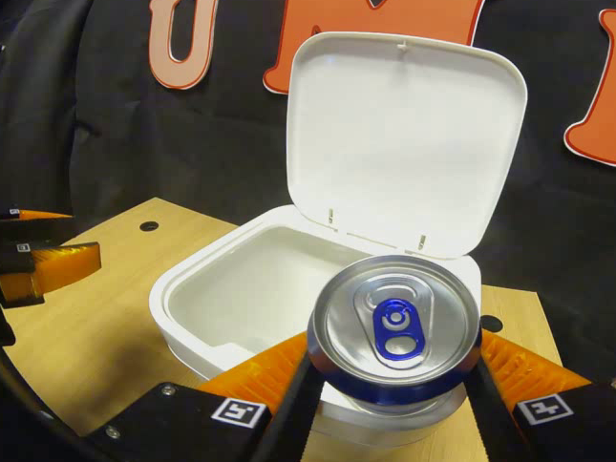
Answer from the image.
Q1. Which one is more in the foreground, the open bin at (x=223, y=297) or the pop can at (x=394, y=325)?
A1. The pop can

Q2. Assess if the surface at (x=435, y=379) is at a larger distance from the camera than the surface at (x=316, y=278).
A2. No

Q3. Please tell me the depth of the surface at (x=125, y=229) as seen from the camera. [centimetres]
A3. 71.5 cm

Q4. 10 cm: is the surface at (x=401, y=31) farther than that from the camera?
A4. Yes

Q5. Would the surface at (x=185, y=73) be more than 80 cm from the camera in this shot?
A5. No

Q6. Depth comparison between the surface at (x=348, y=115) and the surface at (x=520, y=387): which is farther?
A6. The surface at (x=348, y=115)

